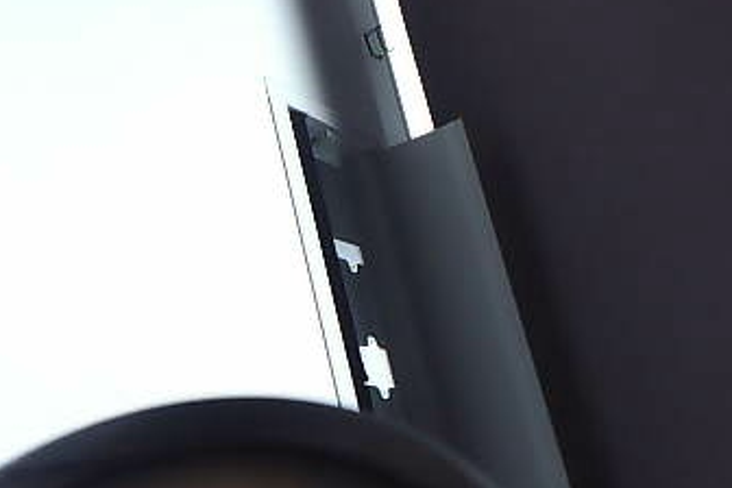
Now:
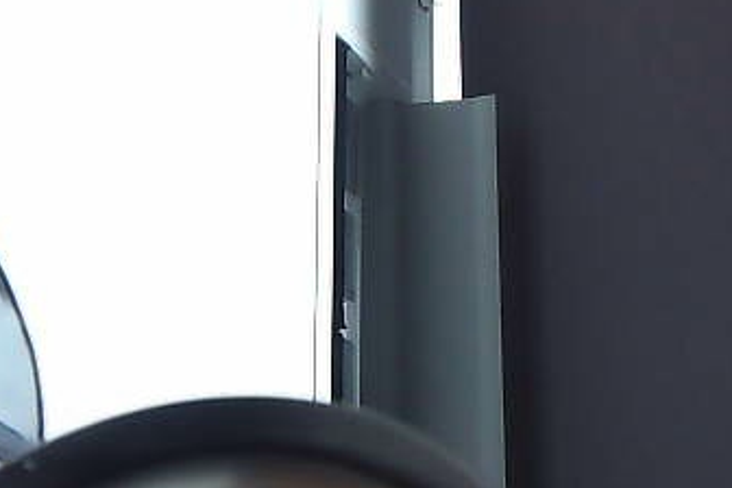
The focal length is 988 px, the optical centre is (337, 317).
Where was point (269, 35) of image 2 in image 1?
[219, 125]
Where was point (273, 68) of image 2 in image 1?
[231, 154]
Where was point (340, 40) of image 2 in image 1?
[294, 109]
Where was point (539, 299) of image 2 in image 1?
[557, 301]
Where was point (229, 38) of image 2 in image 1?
[178, 138]
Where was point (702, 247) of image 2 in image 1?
[700, 208]
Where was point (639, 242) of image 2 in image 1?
[638, 220]
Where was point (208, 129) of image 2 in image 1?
[175, 228]
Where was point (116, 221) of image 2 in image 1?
[100, 337]
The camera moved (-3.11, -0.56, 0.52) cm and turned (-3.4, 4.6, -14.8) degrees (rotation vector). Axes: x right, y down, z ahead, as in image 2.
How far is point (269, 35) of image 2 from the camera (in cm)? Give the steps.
Same point in image 1: (219, 125)
Lens distortion: small
With the camera's turn undone = (219, 125) rotated by (3.4, -4.6, 14.8) degrees = (198, 27)
Disparity in x = 198 - 269 = -71 px
Pixels from centre = 198 - 337 = -139 px
Depth = (focal length * move right - pixels from centre * move ahead) / disparity = (988 * (-3.11) - (-139) * 0.52) / (-71) = (-3072.68 - (-72.28)) / (-71) = -3000.4 / (-71) = 42.3 cm
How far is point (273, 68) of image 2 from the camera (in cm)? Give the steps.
Same point in image 1: (231, 154)
Lens distortion: small
With the camera's turn undone = (231, 154) rotated by (3.4, -4.6, 14.8) degrees = (203, 59)
Disparity in x = 203 - 273 = -70 px
Pixels from centre = 203 - 337 = -134 px
Depth = (focal length * move right - pixels from centre * move ahead) / disparity = (988 * (-3.11) - (-134) * 0.52) / (-70) = (-3072.68 - (-69.68)) / (-70) = -3003 / (-70) = 42.9 cm
